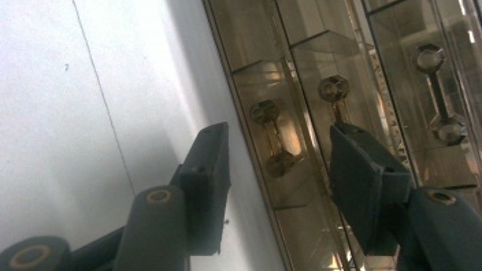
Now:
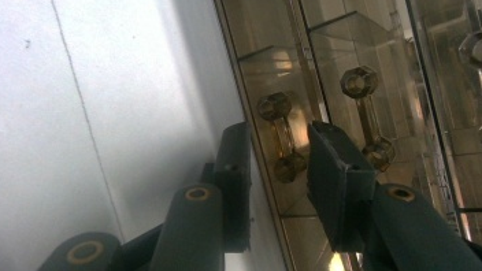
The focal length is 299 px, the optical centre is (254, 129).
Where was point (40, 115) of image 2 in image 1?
[78, 123]
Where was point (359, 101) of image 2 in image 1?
[334, 105]
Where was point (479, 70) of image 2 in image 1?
[426, 75]
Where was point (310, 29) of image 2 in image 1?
[291, 45]
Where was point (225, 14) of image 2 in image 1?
[219, 34]
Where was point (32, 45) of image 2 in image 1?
[70, 68]
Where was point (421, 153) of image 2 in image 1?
[387, 146]
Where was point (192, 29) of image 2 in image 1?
[192, 48]
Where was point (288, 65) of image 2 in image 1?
[276, 75]
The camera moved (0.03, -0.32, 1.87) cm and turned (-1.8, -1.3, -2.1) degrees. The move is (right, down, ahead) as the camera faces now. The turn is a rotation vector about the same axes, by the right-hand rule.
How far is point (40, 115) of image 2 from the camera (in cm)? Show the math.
In image 1: (78, 123)
Lens distortion: small
Without the rotation = (78, 123) rotated by (1.8, 1.3, 2.1) degrees = (87, 107)
Shift in x = 87 - 40 = 47 px
Pixels from centre = 87 - 254 = -167 px
Depth = (focal length × move right - pixels from centre × move ahead) / shift = (299 × 0.03 - (-167) × 1.87) / 47 = (8.97 - (-312.29)) / 47 = 321.26 / 47 = 6.8 cm
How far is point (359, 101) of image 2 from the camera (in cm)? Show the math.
In image 1: (334, 105)
Lens distortion: small
Without the rotation = (334, 105) rotated by (1.8, 1.3, 2.1) degrees = (343, 98)
Shift in x = 343 - 359 = -16 px
Pixels from centre = 343 - 254 = 89 px
Depth = (focal length × move right - pixels from centre × move ahead) / shift = (299 × 0.03 - 89 × 1.87) / (-16) = (8.97 - 166.43) / (-16) = -157.46 / (-16) = 9.8 cm
